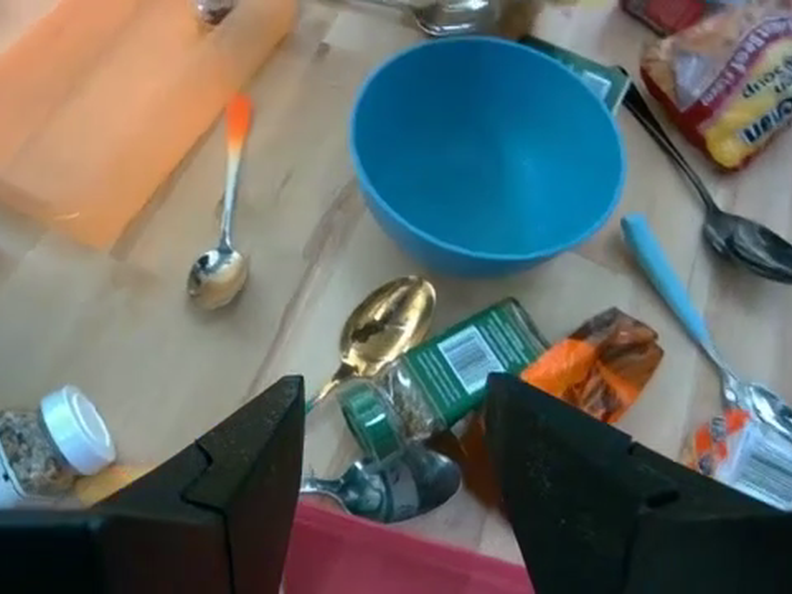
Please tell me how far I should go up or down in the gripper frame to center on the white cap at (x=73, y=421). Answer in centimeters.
down 8.2
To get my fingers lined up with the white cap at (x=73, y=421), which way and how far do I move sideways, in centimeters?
left 13.9
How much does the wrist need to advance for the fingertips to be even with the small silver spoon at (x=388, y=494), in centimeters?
12.2
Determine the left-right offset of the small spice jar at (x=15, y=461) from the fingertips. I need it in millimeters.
left 161
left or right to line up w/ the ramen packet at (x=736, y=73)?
right
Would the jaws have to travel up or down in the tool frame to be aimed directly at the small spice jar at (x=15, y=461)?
down
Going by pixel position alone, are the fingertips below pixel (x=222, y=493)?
no
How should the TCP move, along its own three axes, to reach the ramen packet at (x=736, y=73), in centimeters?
right 24.4, up 7.8, forward 28.2
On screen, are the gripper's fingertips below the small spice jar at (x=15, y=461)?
no
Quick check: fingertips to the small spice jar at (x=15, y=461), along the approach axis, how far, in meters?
0.103
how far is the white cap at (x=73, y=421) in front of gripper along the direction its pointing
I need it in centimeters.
11.7
